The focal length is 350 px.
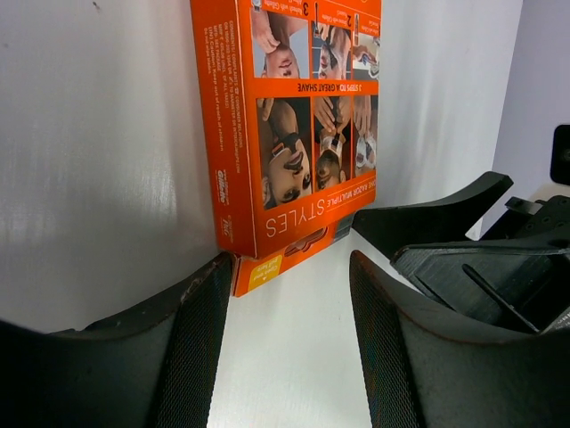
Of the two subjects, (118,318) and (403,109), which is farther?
(403,109)

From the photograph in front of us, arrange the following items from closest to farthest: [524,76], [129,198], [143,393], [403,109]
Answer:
1. [143,393]
2. [129,198]
3. [403,109]
4. [524,76]

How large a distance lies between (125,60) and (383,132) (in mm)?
187

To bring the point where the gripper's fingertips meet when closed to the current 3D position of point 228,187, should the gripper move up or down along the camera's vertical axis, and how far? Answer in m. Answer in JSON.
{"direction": "up", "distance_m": 0.029}

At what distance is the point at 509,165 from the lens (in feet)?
2.152

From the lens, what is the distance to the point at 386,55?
23.6 cm

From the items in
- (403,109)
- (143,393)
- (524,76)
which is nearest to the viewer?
(143,393)

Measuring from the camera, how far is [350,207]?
0.588 feet

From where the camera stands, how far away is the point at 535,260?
17.5cm

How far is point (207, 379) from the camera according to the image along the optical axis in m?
0.109

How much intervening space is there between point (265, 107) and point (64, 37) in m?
0.060

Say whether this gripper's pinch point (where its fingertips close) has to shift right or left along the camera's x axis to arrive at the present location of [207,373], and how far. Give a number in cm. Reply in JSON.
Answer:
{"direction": "left", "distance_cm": 2.4}

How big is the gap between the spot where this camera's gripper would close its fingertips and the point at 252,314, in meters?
0.040

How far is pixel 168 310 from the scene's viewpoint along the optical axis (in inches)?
3.34

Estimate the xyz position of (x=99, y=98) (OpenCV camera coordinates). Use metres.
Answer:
(-0.055, -0.034, 0.100)

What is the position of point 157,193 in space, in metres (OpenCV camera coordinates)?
(-0.046, -0.008, 0.120)

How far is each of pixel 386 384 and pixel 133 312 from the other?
66mm

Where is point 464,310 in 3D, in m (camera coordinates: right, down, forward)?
(0.089, 0.049, 0.177)

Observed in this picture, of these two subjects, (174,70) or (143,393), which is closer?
(143,393)

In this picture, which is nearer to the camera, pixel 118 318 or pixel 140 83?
pixel 118 318

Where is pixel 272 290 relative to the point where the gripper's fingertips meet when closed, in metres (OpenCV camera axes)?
(-0.007, 0.020, 0.030)

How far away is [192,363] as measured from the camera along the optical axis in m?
0.093

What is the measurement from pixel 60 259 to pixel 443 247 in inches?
6.16

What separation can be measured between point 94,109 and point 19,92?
0.058ft

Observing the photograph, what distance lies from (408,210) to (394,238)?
2.1cm

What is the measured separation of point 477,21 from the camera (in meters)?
0.397

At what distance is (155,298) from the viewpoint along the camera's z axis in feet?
0.310
